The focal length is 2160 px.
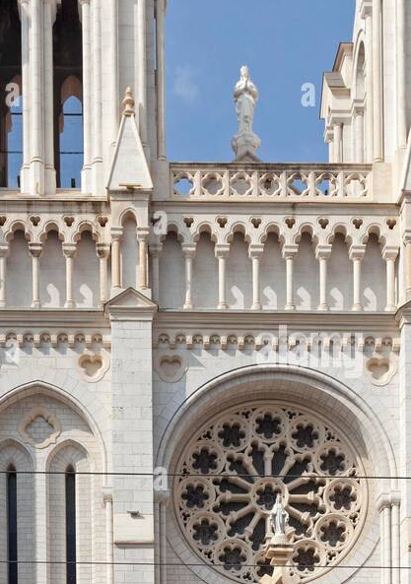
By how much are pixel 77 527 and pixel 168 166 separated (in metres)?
8.68

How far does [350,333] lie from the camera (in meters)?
49.6

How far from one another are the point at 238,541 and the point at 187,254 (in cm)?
669

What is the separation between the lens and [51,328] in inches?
1949

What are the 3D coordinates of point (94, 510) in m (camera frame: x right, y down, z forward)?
(-2.53, 4.96, 49.12)

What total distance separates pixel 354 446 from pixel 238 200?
20.6 feet

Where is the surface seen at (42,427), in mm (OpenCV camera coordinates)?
(-3709, 3104, 49517)

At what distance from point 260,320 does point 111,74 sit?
678 centimetres

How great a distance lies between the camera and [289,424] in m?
50.3

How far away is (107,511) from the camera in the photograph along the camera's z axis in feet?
160

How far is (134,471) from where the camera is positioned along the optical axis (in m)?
48.1

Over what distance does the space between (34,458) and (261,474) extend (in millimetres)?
5301

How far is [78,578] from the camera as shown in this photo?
49.0 m

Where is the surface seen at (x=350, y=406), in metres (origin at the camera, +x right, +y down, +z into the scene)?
(3.31, 2.61, 49.36)

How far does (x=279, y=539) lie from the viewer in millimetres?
47362

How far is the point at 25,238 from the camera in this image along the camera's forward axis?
164ft

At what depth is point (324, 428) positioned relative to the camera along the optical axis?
50.2m

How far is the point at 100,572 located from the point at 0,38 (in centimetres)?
1397
